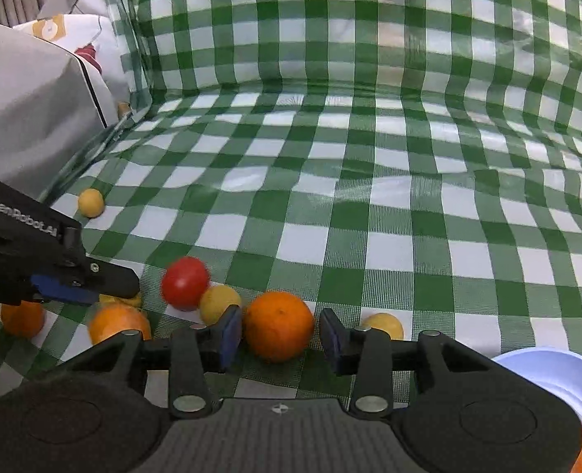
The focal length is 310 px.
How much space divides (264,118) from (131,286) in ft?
0.821

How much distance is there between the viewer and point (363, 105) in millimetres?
345

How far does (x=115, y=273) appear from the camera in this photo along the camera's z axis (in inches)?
6.11

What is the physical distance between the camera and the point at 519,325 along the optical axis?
158 millimetres

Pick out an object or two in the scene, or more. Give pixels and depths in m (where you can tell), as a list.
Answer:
- grey bag (24, 118)
- light blue plate (565, 382)
- lone yellow fruit (91, 202): 0.241 m
- green-and-white checked cloth (367, 171): 0.263 m
- backdrop (367, 27): 0.310 m
- red tomato (185, 282): 0.176 m

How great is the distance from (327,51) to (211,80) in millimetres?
166

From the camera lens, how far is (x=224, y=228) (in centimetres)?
23.1

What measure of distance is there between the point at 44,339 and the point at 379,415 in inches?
9.28

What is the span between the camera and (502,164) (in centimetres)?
26.3

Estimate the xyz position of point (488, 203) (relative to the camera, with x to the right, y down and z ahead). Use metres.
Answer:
(0.172, -0.029, 0.228)

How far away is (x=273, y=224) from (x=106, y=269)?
0.125m

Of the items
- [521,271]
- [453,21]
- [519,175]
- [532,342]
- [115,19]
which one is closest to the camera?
[532,342]

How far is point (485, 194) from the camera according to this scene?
0.771 feet

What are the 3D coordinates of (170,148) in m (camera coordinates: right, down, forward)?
(-0.131, -0.097, 0.311)

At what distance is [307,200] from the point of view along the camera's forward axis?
24.3 centimetres

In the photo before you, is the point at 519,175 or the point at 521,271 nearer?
the point at 521,271

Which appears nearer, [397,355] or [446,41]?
[397,355]

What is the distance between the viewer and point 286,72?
36.6cm
